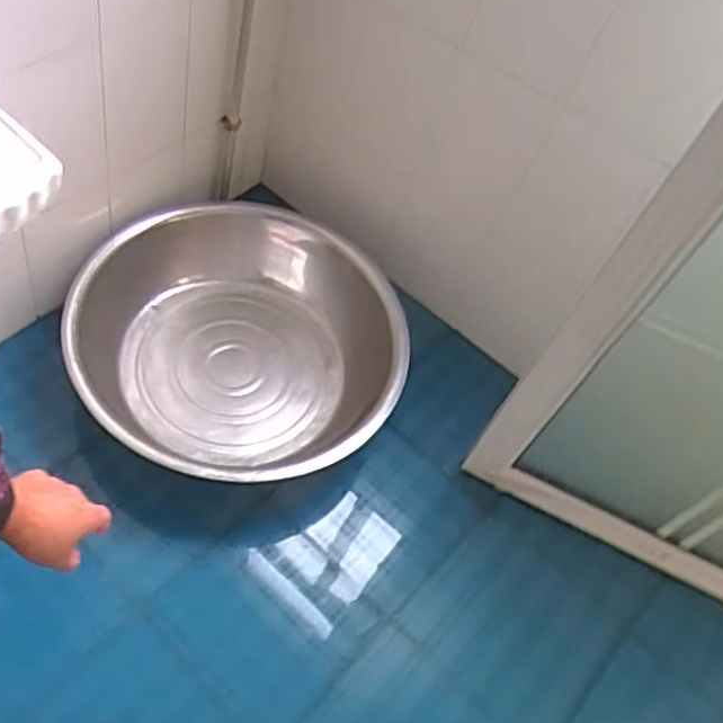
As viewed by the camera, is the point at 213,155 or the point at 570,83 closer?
the point at 570,83

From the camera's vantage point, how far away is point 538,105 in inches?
50.30

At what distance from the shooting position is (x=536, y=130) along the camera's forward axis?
1.31 m

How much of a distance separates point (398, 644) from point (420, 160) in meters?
0.89

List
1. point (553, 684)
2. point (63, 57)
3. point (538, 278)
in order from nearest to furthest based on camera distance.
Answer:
point (63, 57) → point (553, 684) → point (538, 278)

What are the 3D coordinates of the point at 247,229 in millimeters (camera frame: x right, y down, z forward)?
(-230, -262, 1432)

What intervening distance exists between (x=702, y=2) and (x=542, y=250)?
58.4 centimetres

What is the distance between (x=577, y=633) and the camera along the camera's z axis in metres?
1.35

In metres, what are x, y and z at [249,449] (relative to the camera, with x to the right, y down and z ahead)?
(-0.214, 0.162, 1.364)

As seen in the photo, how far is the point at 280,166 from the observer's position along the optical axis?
1591 millimetres

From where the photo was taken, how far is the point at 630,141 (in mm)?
1267

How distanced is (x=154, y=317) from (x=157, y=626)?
59.5 cm

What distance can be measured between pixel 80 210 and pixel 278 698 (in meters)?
0.92

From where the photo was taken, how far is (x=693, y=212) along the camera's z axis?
3.019 ft

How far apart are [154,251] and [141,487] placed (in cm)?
46.7

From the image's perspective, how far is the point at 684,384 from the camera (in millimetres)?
1117

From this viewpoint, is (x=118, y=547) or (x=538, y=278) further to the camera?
(x=538, y=278)

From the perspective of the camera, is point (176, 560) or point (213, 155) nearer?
point (176, 560)

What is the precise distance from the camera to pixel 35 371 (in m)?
1.28

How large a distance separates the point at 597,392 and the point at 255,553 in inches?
23.80

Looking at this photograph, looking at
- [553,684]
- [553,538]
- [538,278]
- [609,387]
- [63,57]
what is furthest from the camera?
[538,278]

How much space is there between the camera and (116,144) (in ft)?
4.57

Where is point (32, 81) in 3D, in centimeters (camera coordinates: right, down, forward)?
(-48.6, -41.4, 101.6)
